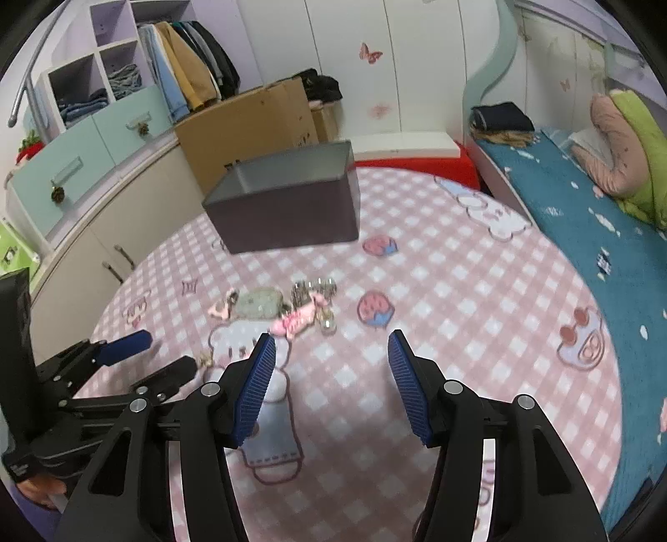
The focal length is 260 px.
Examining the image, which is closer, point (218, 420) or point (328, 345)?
point (218, 420)

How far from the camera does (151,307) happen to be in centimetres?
24.6

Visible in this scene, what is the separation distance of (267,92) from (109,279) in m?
0.749

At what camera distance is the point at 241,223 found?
237 millimetres

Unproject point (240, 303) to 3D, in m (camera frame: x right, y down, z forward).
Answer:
(-0.076, 0.022, 0.212)

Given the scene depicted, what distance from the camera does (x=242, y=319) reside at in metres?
0.208

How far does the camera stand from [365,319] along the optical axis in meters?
0.185

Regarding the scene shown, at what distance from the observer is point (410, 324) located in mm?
173

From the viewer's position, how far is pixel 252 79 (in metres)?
1.104

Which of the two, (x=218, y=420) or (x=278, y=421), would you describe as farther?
(x=278, y=421)

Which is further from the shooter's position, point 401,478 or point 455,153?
point 455,153

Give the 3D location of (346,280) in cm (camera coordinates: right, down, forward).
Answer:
(1.4, 0.3, 21.2)

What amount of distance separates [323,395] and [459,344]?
9.6 centimetres

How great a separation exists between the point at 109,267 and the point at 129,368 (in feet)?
1.990

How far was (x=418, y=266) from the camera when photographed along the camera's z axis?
0.206m

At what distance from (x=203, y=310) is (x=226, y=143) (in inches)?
31.53

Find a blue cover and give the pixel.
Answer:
[584,217]

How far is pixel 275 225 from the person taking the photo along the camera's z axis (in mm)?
236
